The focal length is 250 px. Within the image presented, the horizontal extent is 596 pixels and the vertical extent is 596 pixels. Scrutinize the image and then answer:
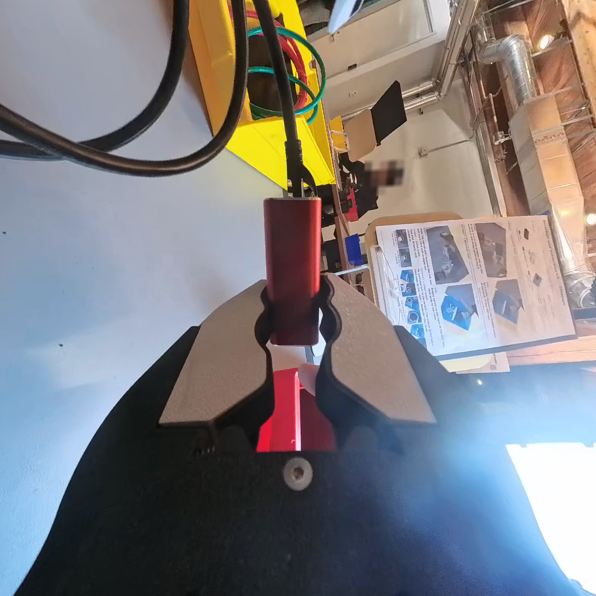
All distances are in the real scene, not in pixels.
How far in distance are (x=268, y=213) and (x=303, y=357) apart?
1.267 feet

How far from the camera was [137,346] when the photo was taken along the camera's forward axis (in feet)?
0.498

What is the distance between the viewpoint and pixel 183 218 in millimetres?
209

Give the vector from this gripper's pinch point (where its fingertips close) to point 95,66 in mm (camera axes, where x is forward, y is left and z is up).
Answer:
(10, 124, 134)

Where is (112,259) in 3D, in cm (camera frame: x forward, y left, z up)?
(14.5, 10.8, 2.2)

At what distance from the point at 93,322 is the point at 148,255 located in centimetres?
5.7

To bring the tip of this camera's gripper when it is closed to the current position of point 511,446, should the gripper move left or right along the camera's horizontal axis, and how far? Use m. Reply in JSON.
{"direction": "right", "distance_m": 0.468}

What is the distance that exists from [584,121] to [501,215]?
1.367m

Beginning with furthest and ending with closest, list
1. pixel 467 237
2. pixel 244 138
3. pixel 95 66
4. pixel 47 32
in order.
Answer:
pixel 467 237 → pixel 244 138 → pixel 95 66 → pixel 47 32

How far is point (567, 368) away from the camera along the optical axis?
7.245ft

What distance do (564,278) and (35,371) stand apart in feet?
11.735

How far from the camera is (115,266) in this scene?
0.147 m

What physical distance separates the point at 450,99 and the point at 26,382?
618.8 cm

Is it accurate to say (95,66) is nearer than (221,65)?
Yes

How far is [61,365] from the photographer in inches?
4.52

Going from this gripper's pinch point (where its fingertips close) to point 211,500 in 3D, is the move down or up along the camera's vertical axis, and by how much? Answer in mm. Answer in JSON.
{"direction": "down", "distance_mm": 45}

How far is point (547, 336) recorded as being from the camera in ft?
1.794

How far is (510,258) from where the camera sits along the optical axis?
0.558 meters

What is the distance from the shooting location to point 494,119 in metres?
3.342

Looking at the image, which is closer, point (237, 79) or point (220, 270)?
point (237, 79)

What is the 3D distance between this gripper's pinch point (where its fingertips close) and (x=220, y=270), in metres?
0.129

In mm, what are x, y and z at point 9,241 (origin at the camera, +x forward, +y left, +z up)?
(104, 121, 24)

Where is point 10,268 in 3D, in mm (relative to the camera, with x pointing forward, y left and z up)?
(104, 119, 12)

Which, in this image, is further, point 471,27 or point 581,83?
point 471,27

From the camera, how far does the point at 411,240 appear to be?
53.5 centimetres

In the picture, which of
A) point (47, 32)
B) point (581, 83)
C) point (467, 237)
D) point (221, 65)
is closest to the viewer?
point (47, 32)

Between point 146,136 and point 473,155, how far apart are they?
5573 mm
